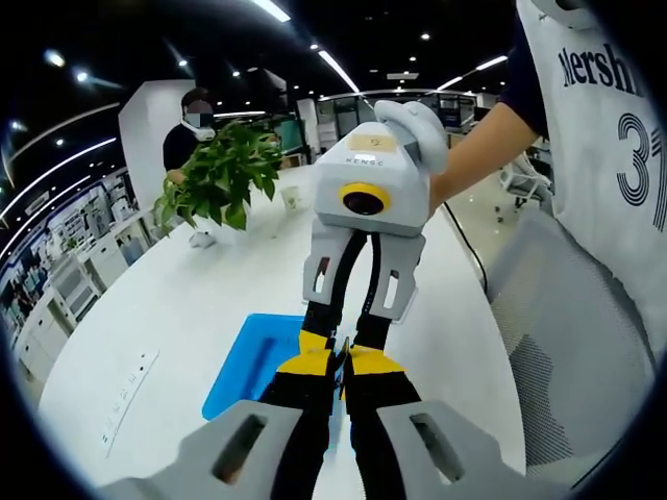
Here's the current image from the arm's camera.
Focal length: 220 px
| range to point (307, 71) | 371 cm |
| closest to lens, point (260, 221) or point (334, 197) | point (334, 197) |
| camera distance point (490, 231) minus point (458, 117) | -264 cm |
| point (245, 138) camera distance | 50 cm |
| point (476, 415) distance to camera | 16 cm |
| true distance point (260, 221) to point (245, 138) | 31 cm |
